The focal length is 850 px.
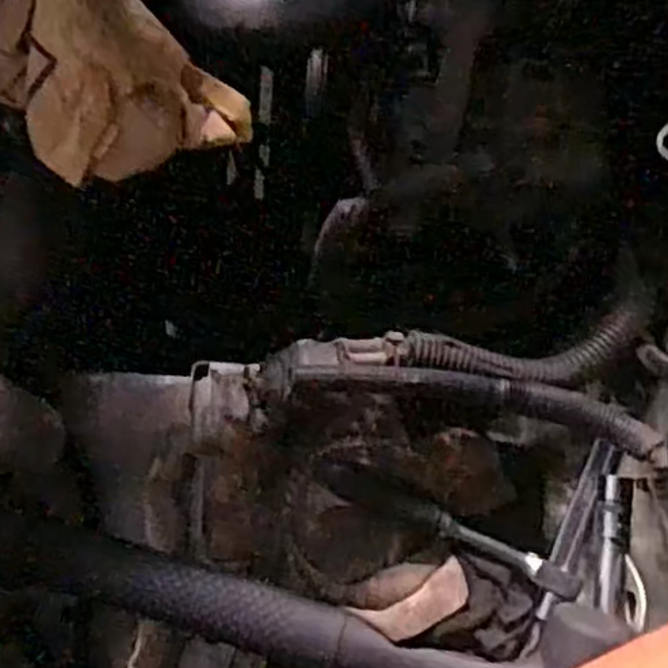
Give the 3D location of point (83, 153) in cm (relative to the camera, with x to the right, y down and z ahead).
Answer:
(-9.5, -6.8, 32.0)

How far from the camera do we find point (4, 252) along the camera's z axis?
369 mm

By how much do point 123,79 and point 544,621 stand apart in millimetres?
291

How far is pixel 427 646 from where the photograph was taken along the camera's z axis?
0.366 meters

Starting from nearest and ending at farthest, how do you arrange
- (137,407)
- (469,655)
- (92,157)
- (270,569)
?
(92,157) → (469,655) → (270,569) → (137,407)

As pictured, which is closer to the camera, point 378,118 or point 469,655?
point 469,655

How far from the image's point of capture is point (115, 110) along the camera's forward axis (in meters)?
0.322

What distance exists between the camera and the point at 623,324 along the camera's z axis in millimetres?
405

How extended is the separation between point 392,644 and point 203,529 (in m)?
0.105

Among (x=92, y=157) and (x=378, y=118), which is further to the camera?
(x=378, y=118)

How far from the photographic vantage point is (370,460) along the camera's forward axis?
0.384 m

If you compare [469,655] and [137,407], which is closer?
[469,655]

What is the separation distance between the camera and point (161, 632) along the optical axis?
1.265ft

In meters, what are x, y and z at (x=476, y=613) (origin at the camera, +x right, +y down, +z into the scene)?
(0.061, 0.120, 0.368)

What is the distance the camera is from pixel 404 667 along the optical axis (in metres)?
0.363

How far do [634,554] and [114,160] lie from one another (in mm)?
295

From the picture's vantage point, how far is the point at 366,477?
385mm

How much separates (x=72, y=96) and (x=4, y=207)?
75 millimetres

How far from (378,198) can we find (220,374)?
12.1 centimetres

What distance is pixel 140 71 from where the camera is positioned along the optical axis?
12.62 inches

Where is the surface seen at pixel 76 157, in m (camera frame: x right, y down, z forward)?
(-0.097, -0.066, 0.319)

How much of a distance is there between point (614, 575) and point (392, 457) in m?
0.116

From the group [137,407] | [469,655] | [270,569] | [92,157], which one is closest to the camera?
[92,157]
